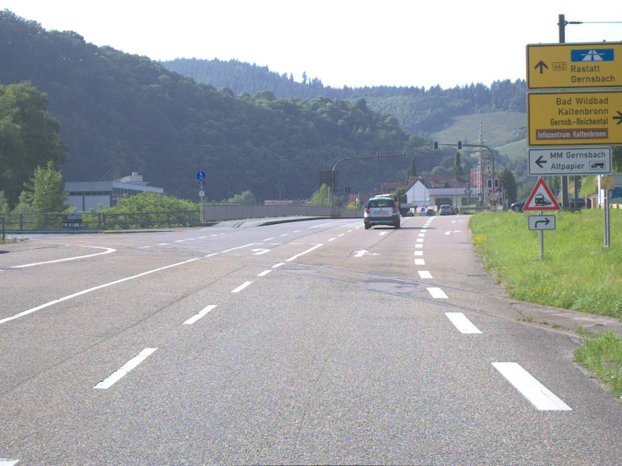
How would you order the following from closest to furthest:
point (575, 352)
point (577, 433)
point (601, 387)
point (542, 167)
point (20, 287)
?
point (577, 433) → point (601, 387) → point (575, 352) → point (20, 287) → point (542, 167)

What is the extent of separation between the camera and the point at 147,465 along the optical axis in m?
7.44

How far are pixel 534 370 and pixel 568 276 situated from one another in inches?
411

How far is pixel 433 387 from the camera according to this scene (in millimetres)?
10409

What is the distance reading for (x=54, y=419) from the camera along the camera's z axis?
8.80 meters

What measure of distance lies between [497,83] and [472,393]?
19658 millimetres

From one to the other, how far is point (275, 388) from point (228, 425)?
1.66 metres

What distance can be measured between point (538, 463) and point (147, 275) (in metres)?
16.8

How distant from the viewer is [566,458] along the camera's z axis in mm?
7795

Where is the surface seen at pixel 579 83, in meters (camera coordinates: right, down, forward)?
(5.78, -3.21, 28.71)

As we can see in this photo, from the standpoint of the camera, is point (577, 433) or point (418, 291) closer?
point (577, 433)

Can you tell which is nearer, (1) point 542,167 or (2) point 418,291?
(2) point 418,291

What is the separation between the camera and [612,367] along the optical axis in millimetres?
11393

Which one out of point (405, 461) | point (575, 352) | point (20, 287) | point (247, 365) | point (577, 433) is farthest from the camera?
point (20, 287)

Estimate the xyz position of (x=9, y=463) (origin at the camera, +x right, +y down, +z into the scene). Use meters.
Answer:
(-1.66, 1.27, 7.36)

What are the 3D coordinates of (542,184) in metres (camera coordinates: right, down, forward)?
(5.05, -1.04, 28.93)

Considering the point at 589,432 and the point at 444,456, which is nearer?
the point at 444,456

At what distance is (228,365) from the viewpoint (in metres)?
11.7

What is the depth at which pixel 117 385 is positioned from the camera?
34.0 ft

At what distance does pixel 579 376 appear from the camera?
11.3m

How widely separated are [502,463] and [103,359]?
523cm

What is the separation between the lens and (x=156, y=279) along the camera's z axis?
896 inches

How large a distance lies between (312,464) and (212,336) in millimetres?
6660
